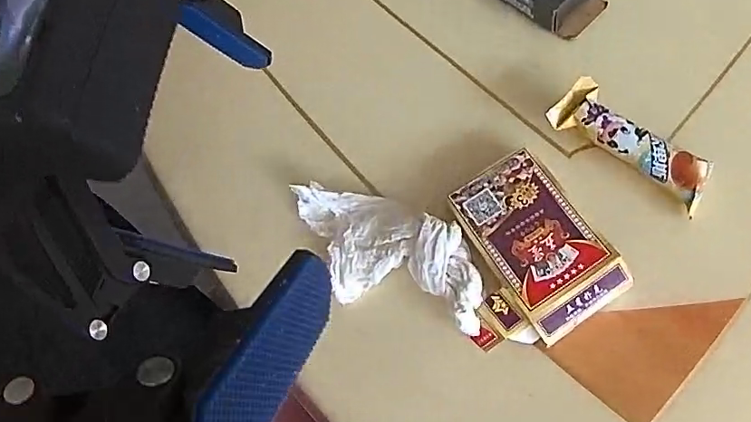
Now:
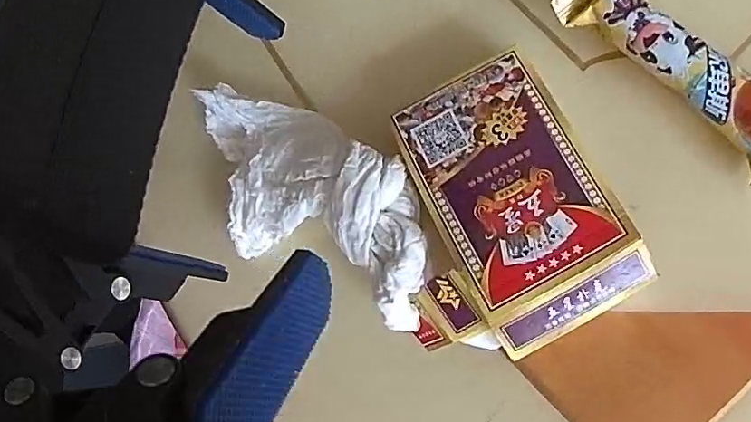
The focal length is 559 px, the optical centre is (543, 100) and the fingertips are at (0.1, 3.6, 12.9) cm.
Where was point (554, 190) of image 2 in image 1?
[562, 232]
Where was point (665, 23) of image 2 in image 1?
[621, 121]
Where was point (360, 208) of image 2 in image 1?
[435, 255]
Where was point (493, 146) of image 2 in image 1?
[518, 209]
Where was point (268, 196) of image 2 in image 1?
[361, 257]
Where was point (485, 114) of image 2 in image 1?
[510, 189]
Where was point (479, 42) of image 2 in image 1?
[496, 145]
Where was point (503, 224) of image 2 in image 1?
[531, 256]
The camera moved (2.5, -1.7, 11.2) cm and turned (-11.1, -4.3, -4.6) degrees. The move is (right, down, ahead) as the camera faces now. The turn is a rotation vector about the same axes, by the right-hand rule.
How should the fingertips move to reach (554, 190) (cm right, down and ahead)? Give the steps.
In image 1: (562, 232)
Lens distortion: small
Corrected for the turn = (562, 232) rotated by (11.1, 4.3, 4.6) degrees = (597, 124)
Disparity in y = 124 - 190 = -66 px
Pixels from centre = 124 - 100 = 24 px
Depth = (focal length × move down - pixels from centre × move ahead) / disparity = (559 × (-1.7) - 24 × 11.2) / (-66) = (-950.3 - 268.8) / (-66) = -1219.1 / (-66) = 18.5 cm
Right of the camera = (x - centre x) × depth / focal length = (554 - 543) × 18.5 / 559 = 0.4 cm
Down from the camera = (y - centre y) × depth / focal length = (190 - 100) × 18.5 / 559 = 3.0 cm
Offset = (right, down, depth) - fingertips = (0.4, 3.0, 18.5) - (0.1, 3.6, 12.9) = (0.3, -0.6, 5.6) cm
If I closed now, would that point be between the fingertips? no
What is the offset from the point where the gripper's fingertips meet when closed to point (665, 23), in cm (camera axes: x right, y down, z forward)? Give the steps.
In image 1: (621, 121)
Lens distortion: small
Corrected for the turn = (621, 121) rotated by (11.1, 4.3, 4.6) degrees = (668, 20)
Disparity in x = 668 - 665 = 3 px, too small to triangulate
Estimated depth ≈ 20.4 cm
Right of the camera ≈ 4.6 cm
Down from the camera ≈ -2.9 cm
Offset = (right, down, depth) - fingertips = (4.6, -2.9, 20.4) - (0.1, 3.6, 12.9) = (4.5, -6.5, 7.5) cm
If I closed now, would that point be between the fingertips? no
